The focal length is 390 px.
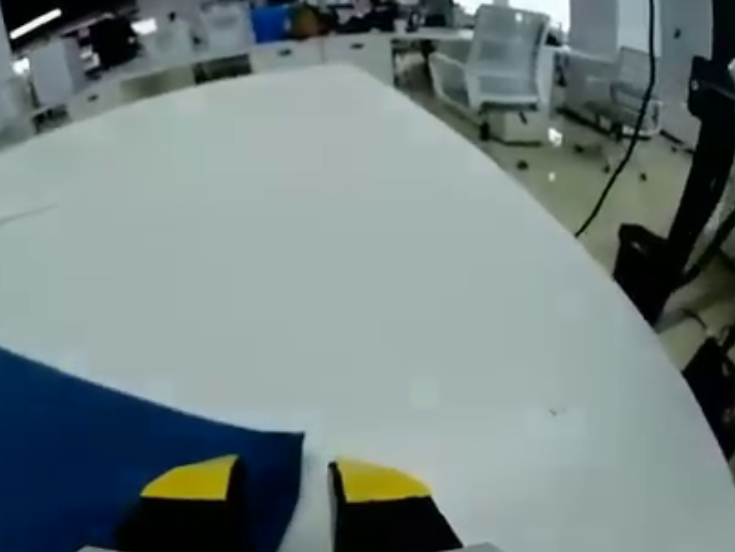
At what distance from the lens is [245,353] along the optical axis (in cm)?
16.4

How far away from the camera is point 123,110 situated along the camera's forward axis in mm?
722

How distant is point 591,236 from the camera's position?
63.09 inches

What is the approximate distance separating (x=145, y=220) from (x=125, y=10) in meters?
8.017

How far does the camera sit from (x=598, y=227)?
166.6cm

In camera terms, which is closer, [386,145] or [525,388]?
[525,388]

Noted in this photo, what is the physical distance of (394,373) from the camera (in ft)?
0.513

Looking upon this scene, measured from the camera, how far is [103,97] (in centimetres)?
171.5

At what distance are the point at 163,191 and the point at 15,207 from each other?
256 millimetres

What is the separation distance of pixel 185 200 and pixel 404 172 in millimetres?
182

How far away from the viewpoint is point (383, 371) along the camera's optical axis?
15.7 centimetres

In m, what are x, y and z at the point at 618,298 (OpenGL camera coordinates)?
(0.147, -0.011, -0.190)

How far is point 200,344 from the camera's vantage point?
168mm

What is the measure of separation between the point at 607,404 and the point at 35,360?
0.936ft

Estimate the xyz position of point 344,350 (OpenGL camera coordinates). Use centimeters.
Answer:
(-1.0, -3.2, -16.6)

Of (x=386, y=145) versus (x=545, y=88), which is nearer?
(x=386, y=145)

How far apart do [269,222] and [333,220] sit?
0.043 metres

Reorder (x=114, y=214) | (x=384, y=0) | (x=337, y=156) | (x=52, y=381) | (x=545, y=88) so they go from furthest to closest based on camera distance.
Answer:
(x=384, y=0)
(x=545, y=88)
(x=337, y=156)
(x=114, y=214)
(x=52, y=381)

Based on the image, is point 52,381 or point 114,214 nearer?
point 52,381

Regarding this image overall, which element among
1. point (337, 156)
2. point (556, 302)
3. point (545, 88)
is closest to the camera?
point (556, 302)

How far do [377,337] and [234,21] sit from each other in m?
2.344

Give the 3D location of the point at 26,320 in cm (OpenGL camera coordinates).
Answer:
(-21.5, -2.8, -17.7)

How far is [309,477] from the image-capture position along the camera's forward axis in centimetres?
11.9
